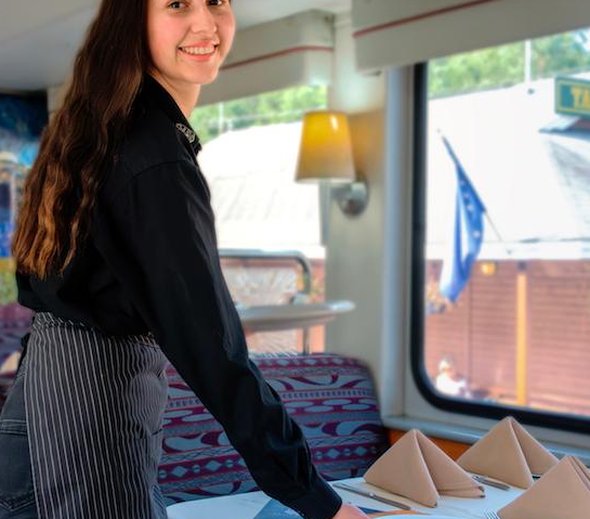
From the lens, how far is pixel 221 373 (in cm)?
150

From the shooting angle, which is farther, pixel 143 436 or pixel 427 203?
pixel 427 203

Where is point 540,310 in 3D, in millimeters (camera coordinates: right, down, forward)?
(809, 168, 3376)

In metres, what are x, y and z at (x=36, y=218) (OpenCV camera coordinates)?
(-0.41, -0.07, 1.65)

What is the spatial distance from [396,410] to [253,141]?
1413mm

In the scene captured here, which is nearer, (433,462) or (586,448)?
(433,462)

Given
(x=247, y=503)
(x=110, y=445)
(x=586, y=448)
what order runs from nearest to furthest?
(x=110, y=445) < (x=247, y=503) < (x=586, y=448)

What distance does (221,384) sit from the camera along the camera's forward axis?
150 centimetres

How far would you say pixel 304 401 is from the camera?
125 inches

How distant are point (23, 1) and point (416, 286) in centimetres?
188

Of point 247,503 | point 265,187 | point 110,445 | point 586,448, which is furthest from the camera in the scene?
point 265,187

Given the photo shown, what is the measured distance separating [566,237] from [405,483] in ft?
4.76

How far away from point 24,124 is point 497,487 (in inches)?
158

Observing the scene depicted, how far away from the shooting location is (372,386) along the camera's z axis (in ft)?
11.7

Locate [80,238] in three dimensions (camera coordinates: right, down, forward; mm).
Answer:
(-322, -31, 1552)

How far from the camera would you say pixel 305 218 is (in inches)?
163

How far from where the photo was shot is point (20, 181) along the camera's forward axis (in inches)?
217

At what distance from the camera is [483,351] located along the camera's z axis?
3519mm

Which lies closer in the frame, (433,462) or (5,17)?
(433,462)

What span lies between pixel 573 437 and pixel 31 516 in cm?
183

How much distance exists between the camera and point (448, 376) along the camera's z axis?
358cm

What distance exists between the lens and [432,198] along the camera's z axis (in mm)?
3656

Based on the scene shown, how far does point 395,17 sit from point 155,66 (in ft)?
5.74
